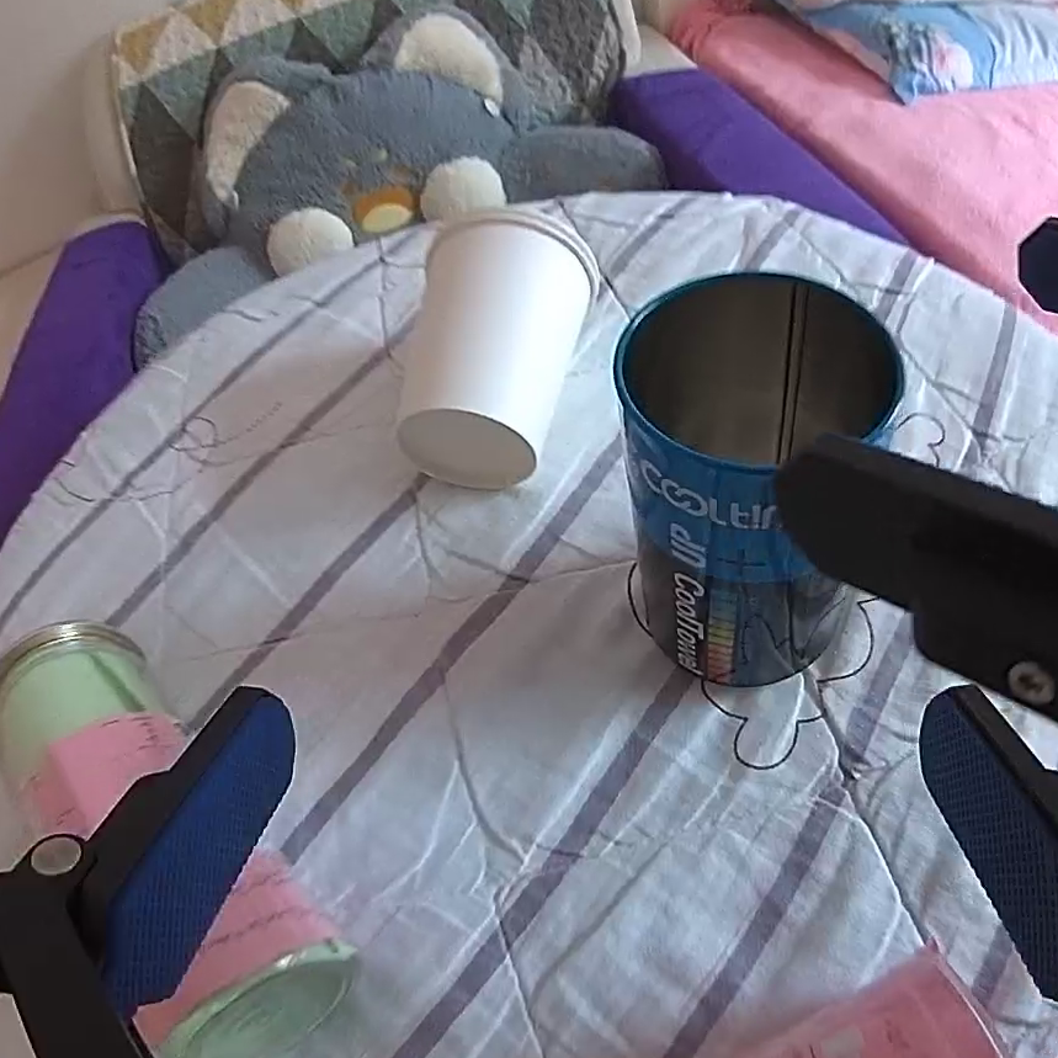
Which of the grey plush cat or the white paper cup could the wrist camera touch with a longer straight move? the grey plush cat
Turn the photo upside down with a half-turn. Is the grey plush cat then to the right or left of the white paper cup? right
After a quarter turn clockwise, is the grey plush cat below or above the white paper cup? above
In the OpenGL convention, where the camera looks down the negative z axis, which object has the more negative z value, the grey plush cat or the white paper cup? the grey plush cat
